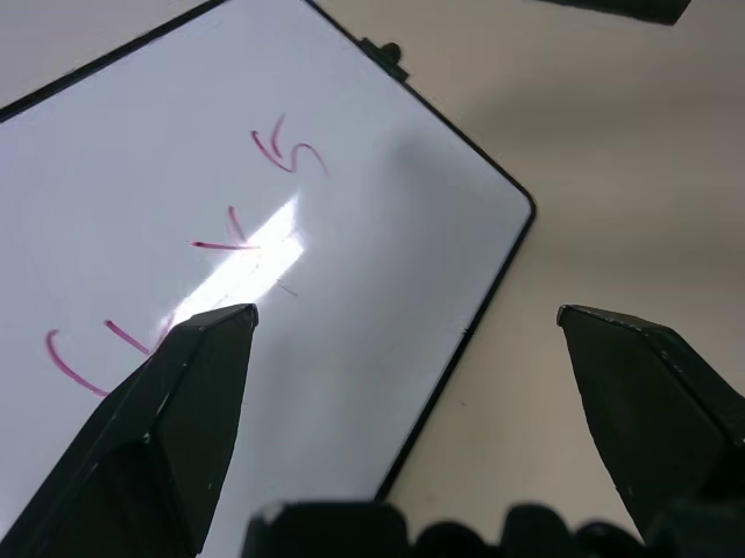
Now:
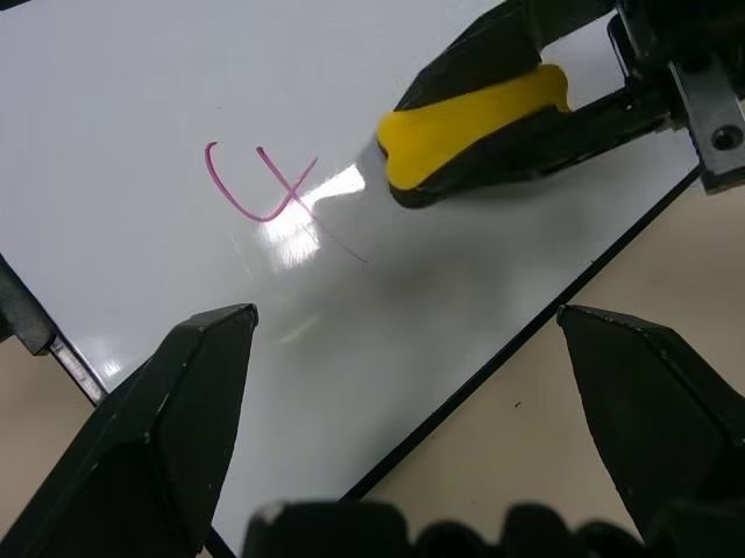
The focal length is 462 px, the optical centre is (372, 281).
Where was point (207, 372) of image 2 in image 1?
on the gripper
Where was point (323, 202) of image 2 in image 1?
hidden
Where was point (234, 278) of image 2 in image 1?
hidden
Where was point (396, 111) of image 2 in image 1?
moved
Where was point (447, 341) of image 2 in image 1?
[351, 452]
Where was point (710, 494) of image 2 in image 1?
on the gripper
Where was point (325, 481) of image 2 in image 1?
out of view
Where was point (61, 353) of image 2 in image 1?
out of view
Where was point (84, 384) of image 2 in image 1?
out of view
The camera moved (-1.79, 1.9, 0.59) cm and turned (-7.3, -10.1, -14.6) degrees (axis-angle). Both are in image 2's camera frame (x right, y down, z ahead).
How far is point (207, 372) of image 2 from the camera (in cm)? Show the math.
In image 1: it moves with the camera, so can't triangulate
Depth by eye ≈ 7.4 cm
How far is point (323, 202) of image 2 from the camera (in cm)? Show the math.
In image 1: hidden, so can't triangulate
Depth by eye ≈ 16.4 cm
